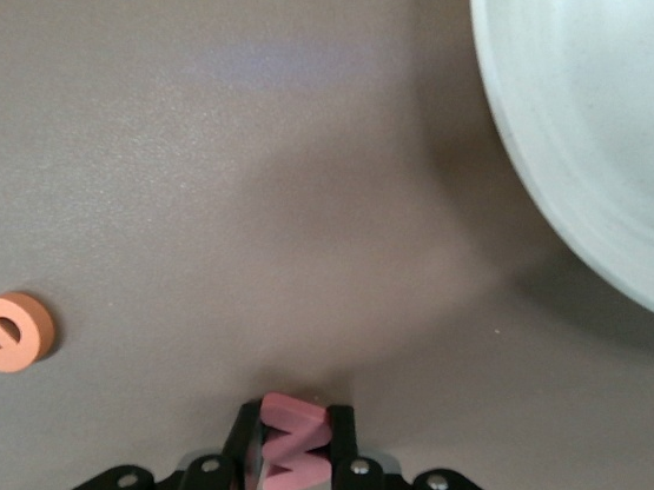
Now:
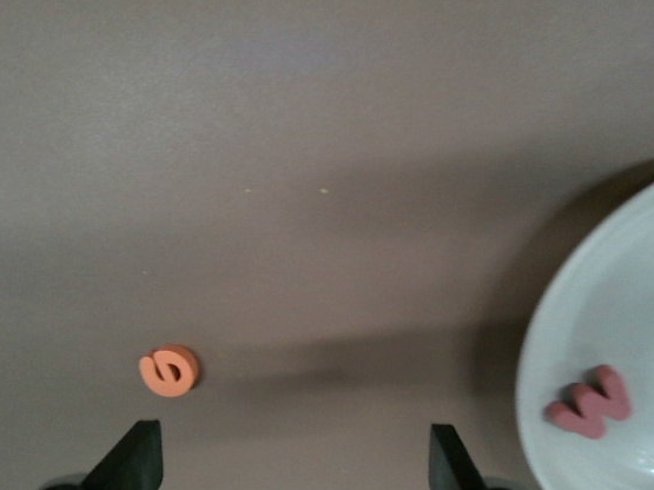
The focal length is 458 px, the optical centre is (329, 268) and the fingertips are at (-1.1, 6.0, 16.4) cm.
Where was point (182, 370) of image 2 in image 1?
[22, 326]
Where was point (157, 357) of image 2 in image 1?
out of view
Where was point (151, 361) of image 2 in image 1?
out of view
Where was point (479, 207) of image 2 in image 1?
out of view
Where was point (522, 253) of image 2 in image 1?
out of view
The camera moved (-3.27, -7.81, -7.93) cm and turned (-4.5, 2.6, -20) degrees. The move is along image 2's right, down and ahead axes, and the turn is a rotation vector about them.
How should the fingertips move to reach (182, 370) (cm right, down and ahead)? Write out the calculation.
Match in image 1: (22, 326)
Lens distortion: small
With the camera's turn undone = (22, 326) rotated by (4.5, -2.6, 20) degrees = (-5, 176)
Parallax in y = 176 − 370 = -194 px
Pixels from centre = 176 − 268 = -92 px
Depth = (focal length × move down − pixels from centre × move ahead) / parallax = (458 × (-7.81) − (-92) × (-7.93)) / (-194) = (-3576.98 − 729.56) / (-194) = -4306.54 / (-194) = 22.2 cm
Right of the camera = (x − centre x) × depth / focal length = (182 − 329) × 22.2 / 458 = -7.1 cm
Down from the camera = (y − centre y) × depth / focal length = (370 − 268) × 22.2 / 458 = 4.9 cm
From the fingertips = (right, down, depth) − fingertips = (-7.1, 4.9, 22.2) − (-1.1, 6.0, 16.4) = (-6.0, -1.1, 5.8) cm
Between the fingers? no
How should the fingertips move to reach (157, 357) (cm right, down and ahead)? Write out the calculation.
Match in image 1: out of view, so can't triangulate
Depth ≈ 21.8 cm
Right of the camera = (x − centre x) × depth / focal length = (157 − 329) × 21.8 / 458 = -8.2 cm
Down from the camera = (y − centre y) × depth / focal length = (357 − 268) × 21.8 / 458 = 4.2 cm
From the fingertips = (right, down, depth) − fingertips = (-8.2, 4.2, 21.8) − (-1.1, 6.0, 16.4) = (-7.1, -1.8, 5.4) cm
Between the fingers? no
